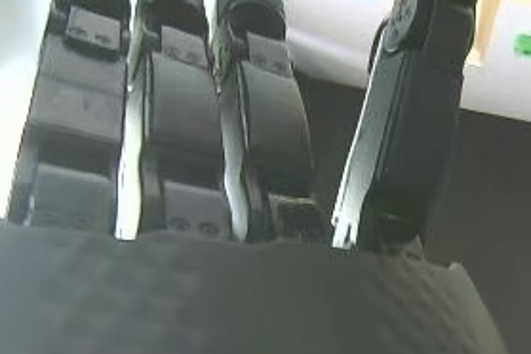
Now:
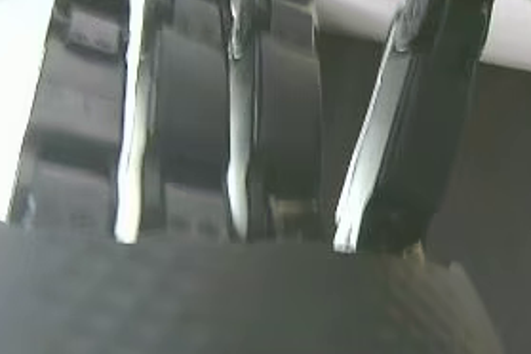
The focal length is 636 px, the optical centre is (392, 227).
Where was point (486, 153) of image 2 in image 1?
[468, 197]
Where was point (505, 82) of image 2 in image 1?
[485, 130]
